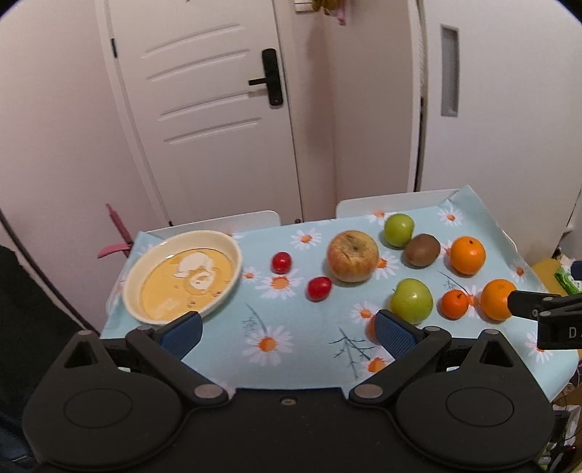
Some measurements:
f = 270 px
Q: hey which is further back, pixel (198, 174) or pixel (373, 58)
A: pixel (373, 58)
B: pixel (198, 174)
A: B
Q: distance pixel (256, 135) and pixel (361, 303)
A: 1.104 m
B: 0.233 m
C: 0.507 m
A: A
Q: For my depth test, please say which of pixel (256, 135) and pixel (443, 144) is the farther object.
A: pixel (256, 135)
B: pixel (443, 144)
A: A
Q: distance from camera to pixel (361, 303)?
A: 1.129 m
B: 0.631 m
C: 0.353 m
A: C
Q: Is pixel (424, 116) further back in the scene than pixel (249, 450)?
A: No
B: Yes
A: B
